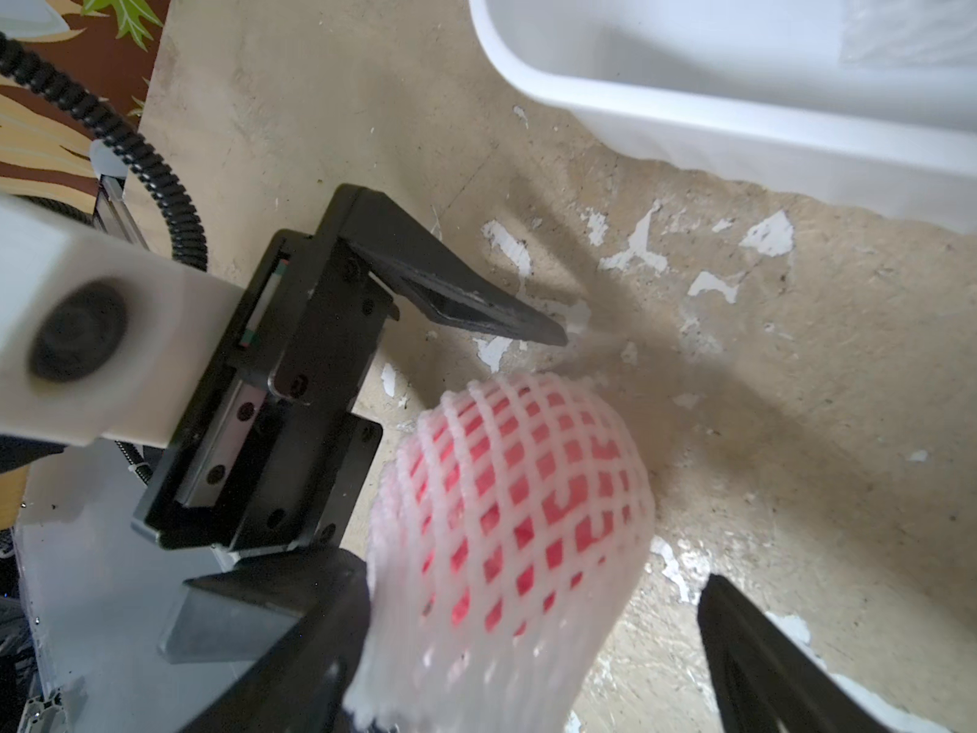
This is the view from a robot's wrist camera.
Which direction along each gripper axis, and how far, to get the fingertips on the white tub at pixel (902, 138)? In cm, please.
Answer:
6.4cm to the right, 8.9cm up, 1.8cm forward.
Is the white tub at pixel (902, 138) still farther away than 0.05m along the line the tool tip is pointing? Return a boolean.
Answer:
False
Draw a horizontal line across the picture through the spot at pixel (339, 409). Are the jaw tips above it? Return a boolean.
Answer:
False.
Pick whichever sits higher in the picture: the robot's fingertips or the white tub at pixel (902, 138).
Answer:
The white tub at pixel (902, 138).
